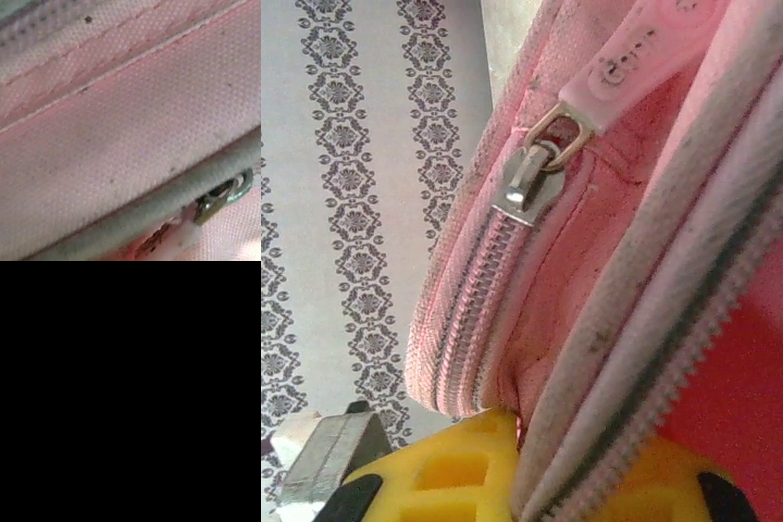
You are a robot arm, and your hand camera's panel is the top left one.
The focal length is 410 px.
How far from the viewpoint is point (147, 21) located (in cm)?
6.9

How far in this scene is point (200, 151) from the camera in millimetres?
71

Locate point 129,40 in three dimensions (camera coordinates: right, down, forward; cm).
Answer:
(0.0, -1.5, 7.0)

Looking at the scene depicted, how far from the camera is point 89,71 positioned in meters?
0.070

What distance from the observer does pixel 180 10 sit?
7.0cm

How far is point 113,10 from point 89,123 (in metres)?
0.019

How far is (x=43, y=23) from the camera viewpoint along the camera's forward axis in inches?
2.59

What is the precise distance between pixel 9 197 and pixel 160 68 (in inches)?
1.36

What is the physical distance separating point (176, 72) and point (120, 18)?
1.3 centimetres

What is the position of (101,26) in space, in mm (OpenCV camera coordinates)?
(-5, -17, 68)

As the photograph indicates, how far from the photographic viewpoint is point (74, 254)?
0.071m

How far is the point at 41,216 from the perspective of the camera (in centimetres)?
7.0

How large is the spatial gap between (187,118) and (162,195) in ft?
0.046

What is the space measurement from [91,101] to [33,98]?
10 millimetres

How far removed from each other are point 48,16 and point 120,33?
0.47 inches

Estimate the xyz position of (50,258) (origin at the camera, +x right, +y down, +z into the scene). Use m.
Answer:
(-0.014, 0.023, 0.071)

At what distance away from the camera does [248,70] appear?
7.1 centimetres

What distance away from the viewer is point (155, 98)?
7.0 cm
